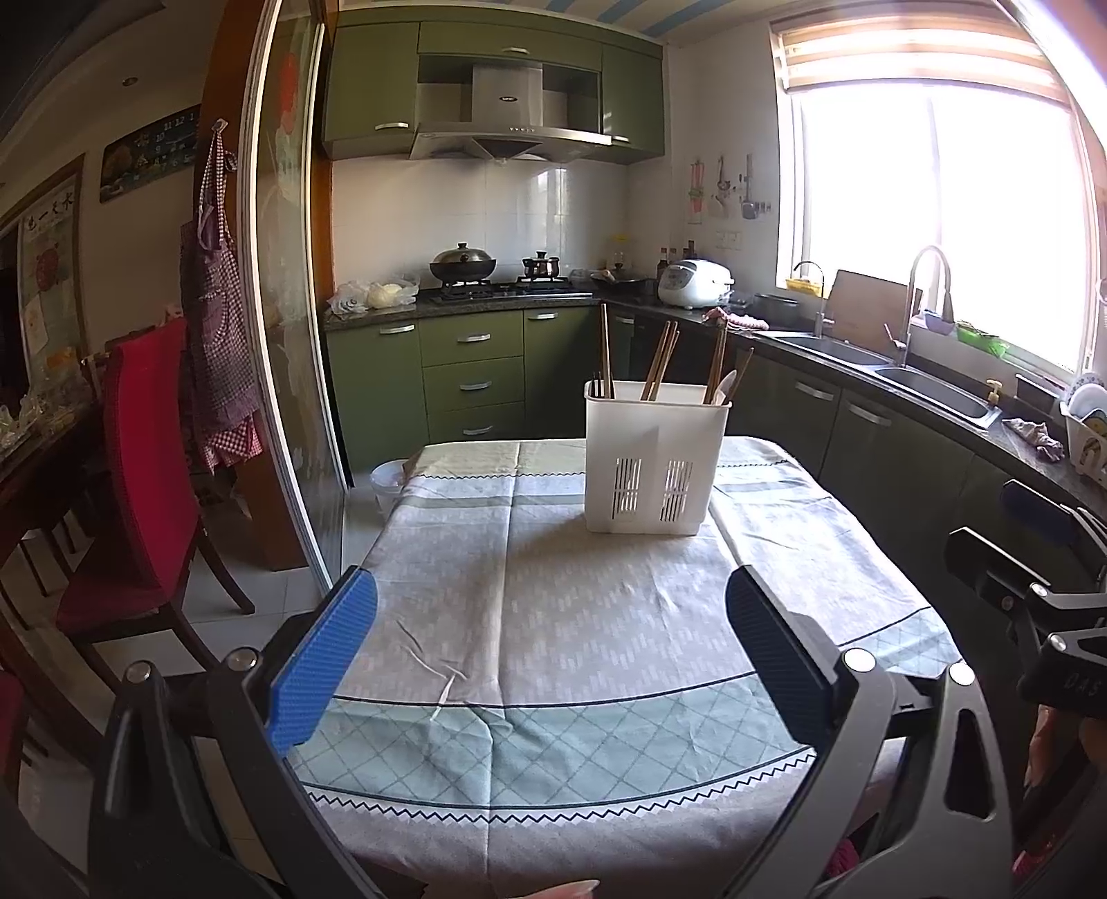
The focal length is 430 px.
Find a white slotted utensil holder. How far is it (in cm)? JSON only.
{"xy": [654, 464], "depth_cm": 41.2}
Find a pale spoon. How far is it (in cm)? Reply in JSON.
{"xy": [722, 387], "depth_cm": 41.0}
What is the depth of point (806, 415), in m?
1.00
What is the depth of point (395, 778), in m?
0.21
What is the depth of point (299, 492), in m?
0.90
